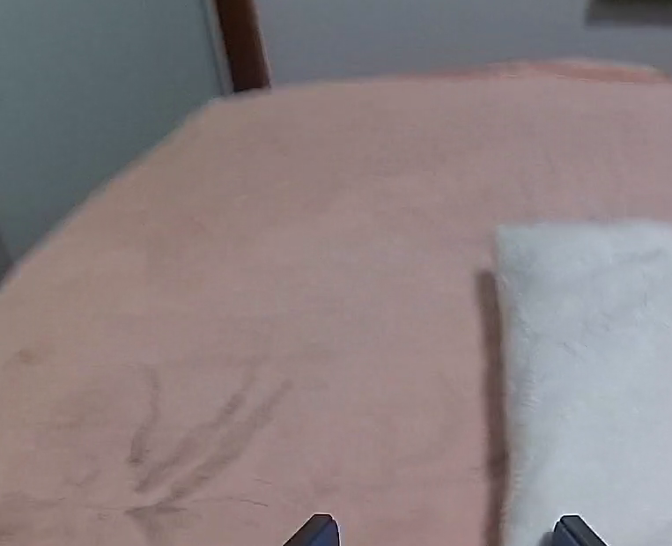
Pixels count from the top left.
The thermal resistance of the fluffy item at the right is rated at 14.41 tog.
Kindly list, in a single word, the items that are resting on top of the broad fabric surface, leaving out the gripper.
Cloth
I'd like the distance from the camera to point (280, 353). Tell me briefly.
That's 268 millimeters.
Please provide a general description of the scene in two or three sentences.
A broad, soft-looking pink surface fills most of the view, with a fluffy white item lying on it at the right. Two dark gripper tips are visible at the bottom edge, and pale walls and a strip of brown appear in the background.
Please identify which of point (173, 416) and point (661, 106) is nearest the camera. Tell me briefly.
Point (173, 416), by the look of it.
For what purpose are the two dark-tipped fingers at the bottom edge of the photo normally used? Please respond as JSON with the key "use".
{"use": "grasping and holding objects"}
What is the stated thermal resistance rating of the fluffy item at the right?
14.41 tog
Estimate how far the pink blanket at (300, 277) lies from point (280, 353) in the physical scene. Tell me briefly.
56 millimeters or so.
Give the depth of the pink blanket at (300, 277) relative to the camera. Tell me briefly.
It's 315 millimeters away.
